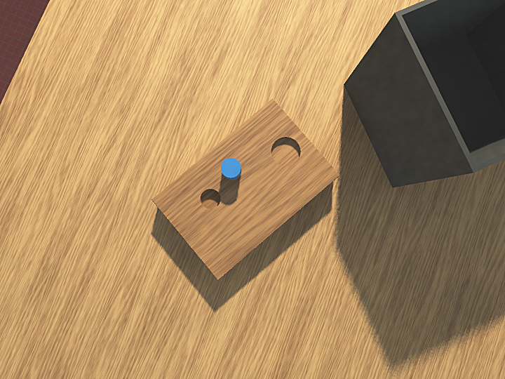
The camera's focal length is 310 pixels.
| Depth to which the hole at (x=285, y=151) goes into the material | 5 mm |
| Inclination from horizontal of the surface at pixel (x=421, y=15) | 90° |
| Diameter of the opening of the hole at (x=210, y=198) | 21 mm |
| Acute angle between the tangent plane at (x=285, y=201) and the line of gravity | 90° |
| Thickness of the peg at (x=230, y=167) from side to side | 20 mm |
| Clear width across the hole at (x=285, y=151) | 31 mm |
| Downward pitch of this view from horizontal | 86° |
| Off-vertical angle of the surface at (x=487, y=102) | 90° |
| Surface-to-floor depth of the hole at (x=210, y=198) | 8 mm |
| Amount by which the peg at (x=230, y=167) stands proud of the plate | 19 mm |
